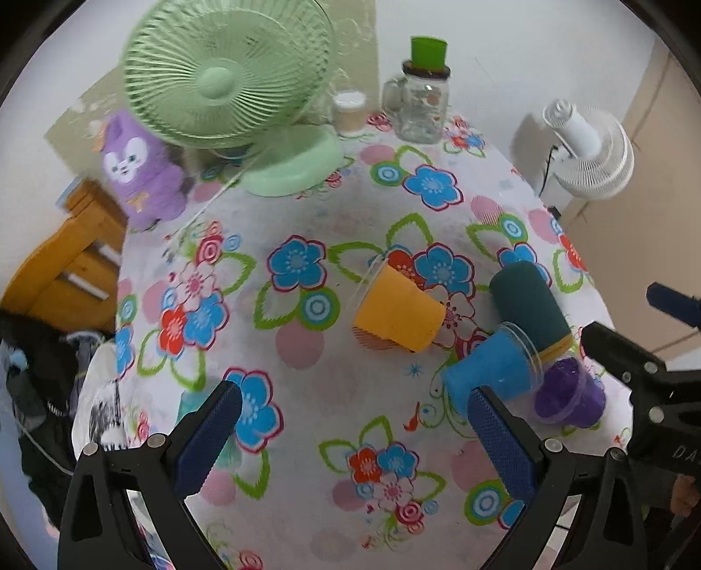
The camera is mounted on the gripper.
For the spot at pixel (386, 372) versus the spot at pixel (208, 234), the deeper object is the spot at pixel (208, 234).
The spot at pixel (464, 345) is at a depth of 10.5 in.
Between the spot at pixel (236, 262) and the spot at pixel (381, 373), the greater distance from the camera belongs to the spot at pixel (236, 262).
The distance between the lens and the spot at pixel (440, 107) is 13.5 in.
